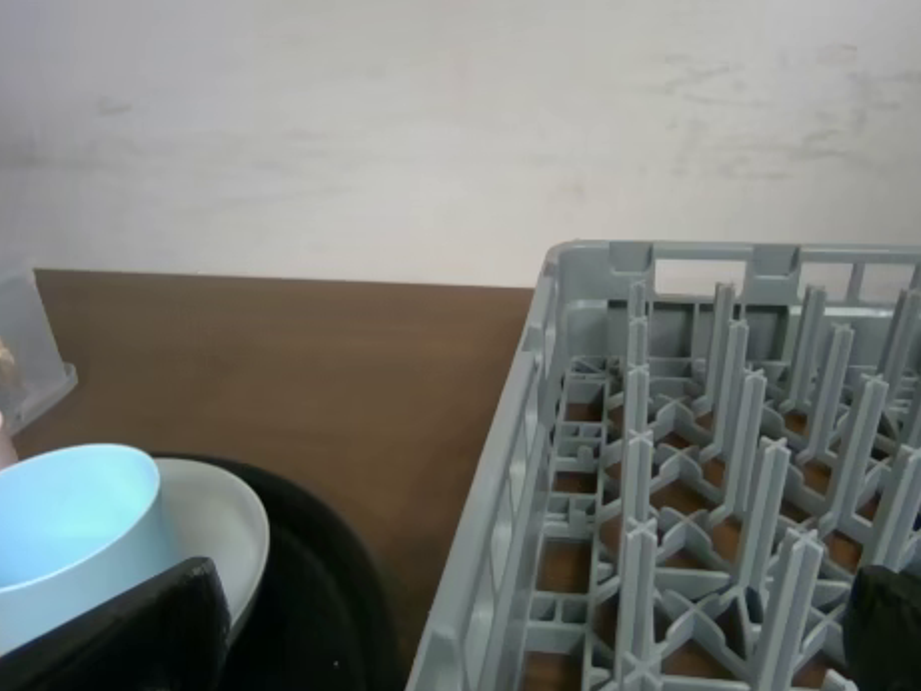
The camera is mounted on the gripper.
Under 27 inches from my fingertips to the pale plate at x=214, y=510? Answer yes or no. Yes.
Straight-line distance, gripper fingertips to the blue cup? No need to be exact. About 11 inches.
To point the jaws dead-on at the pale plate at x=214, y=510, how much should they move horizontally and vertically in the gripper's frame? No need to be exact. 7 inches to the left; 6 inches down.
